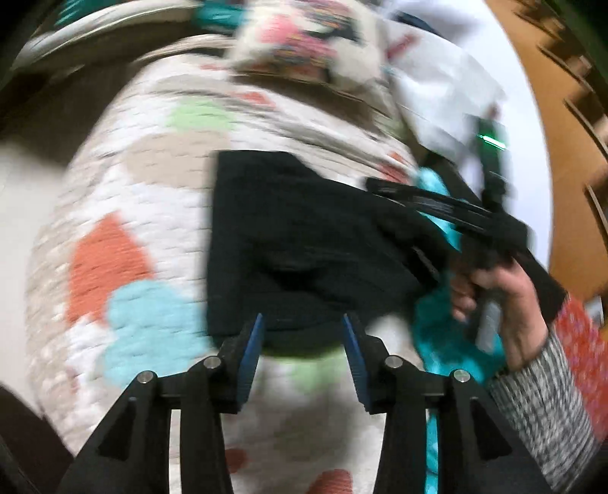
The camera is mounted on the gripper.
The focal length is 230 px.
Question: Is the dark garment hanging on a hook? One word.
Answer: No

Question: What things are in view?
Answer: A dark garment, a patterned quilted cover, a printed cushion, turquoise fabric, and a hand holding a black gripper device.

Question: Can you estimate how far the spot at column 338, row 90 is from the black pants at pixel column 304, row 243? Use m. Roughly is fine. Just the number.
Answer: 0.36

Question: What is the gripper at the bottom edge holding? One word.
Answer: Nothing

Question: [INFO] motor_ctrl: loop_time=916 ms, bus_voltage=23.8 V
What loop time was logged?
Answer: 916 ms

